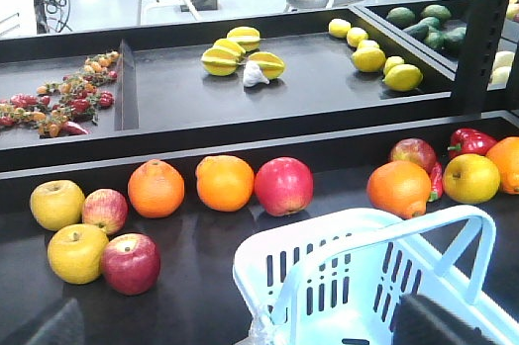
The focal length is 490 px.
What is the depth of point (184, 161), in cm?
83.3
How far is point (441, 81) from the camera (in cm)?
109.4
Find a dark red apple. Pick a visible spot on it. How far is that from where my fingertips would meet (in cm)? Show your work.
Where the fingertips would meet: at (243, 328), depth ≈ 12.0 cm
Dark red apple: at (415, 150), depth ≈ 82.3 cm
Ahead = object depth − fingertip depth = 82.3 − 12.0 = 70.3 cm
Right of the fingertips ≈ 28.9 cm
Down from the fingertips ≈ -12.2 cm
Straight-line distance = √(ahead² + right² + down²) = √(70.3² + 28.9² + (-12.2)²) = 77.0 cm
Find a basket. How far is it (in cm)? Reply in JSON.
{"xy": [325, 279], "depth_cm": 57.9}
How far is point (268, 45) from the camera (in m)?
1.489
